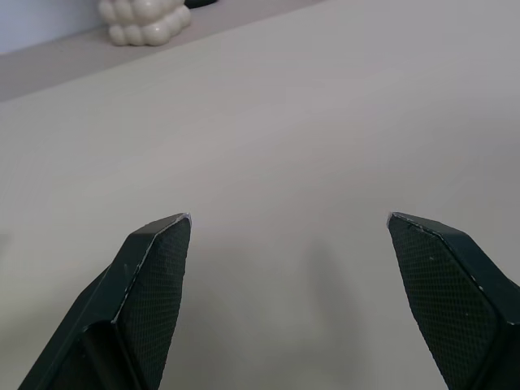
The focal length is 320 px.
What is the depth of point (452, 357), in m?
0.069
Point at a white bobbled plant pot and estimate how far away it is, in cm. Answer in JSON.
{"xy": [145, 21], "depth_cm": 39.2}
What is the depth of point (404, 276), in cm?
9.2
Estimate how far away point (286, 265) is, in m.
0.145
